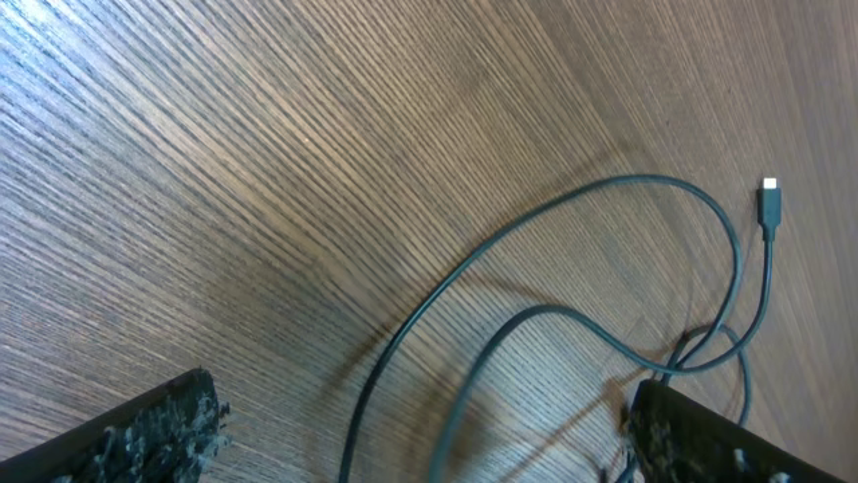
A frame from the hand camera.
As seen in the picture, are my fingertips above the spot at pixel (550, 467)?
Yes.
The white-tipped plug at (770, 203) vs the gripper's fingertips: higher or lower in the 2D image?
In the 2D image, the white-tipped plug at (770, 203) appears higher than the gripper's fingertips.
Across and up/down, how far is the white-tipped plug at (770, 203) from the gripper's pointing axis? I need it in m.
Move 0.223 m right and 0.028 m down.
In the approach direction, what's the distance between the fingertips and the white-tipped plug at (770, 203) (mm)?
Around 194 mm to go.
